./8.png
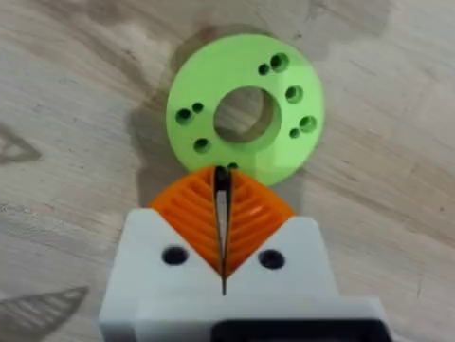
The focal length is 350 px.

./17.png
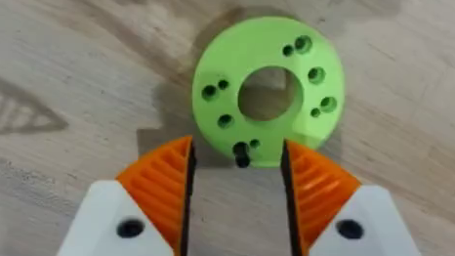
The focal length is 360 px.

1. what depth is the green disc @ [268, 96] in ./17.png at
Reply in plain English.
The distance from the camera to the green disc @ [268, 96] in ./17.png is 221 millimetres.
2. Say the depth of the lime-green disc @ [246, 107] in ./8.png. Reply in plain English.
From where the picture was taken, the lime-green disc @ [246, 107] in ./8.png is about 206 millimetres away.
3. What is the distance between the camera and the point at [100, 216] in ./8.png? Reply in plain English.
Seen from the camera, the point at [100, 216] in ./8.png lies at a depth of 220 millimetres.
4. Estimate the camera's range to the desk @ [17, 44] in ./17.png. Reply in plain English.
The distance from the camera to the desk @ [17, 44] in ./17.png comes out to 201 millimetres.
